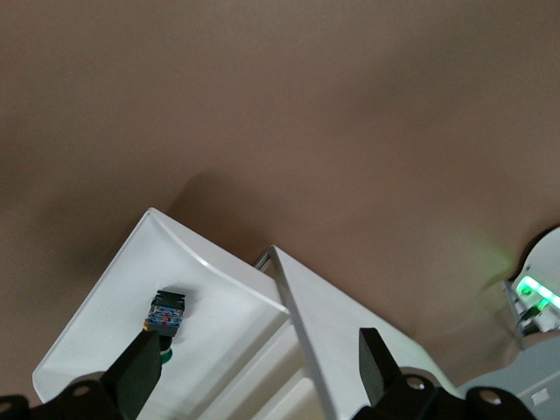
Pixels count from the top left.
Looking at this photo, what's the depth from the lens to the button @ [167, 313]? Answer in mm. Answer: ~375 millimeters
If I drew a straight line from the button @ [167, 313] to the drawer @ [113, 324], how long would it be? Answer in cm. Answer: ~6.9 centimeters
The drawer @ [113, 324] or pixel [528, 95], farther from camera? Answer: pixel [528, 95]
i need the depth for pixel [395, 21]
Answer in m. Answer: ~0.401 meters
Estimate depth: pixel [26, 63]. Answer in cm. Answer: ~35.4 centimeters
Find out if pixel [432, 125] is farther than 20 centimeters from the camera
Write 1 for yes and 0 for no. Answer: 1
